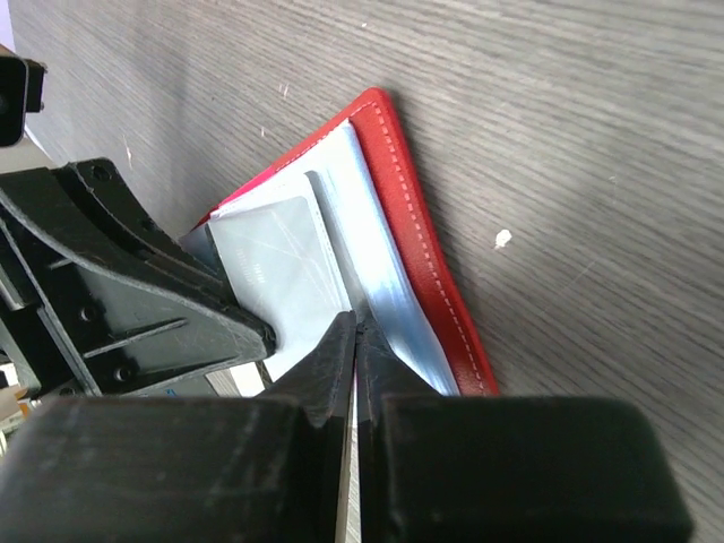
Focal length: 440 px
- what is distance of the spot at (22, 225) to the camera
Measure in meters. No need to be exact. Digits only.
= 0.16
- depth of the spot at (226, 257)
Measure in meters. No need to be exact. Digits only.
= 0.18
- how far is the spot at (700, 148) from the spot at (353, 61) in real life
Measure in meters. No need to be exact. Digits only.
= 0.10
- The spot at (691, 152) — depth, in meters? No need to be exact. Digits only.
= 0.08
